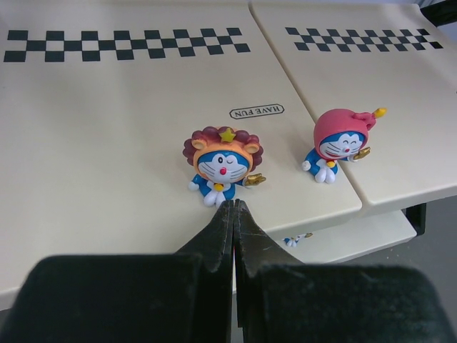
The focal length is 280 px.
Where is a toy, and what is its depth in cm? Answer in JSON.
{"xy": [341, 128], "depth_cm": 14.7}
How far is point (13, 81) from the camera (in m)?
0.183
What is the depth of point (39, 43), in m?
0.207
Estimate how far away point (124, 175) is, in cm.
15.9
